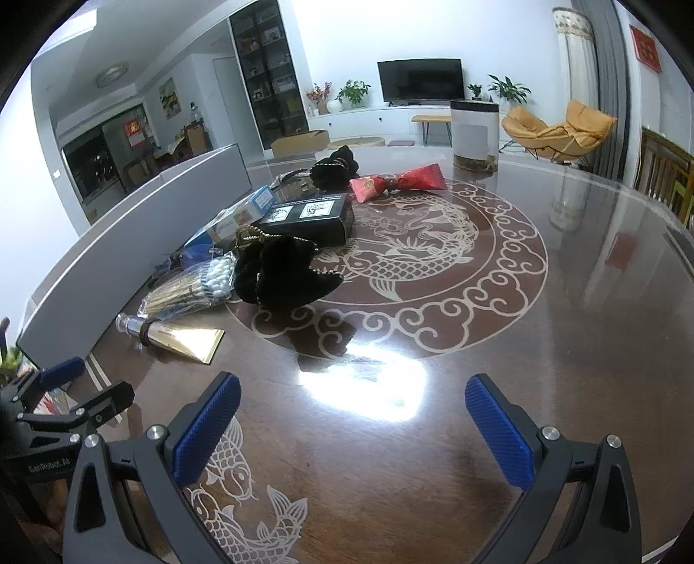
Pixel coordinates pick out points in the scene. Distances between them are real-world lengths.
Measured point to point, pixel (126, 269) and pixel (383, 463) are 38.9cm apart.
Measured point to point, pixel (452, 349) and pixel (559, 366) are 8.1cm apart.
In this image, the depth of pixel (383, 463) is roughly 12.2cm.
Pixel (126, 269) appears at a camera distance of 27.5cm.
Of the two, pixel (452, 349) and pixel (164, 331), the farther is pixel (164, 331).
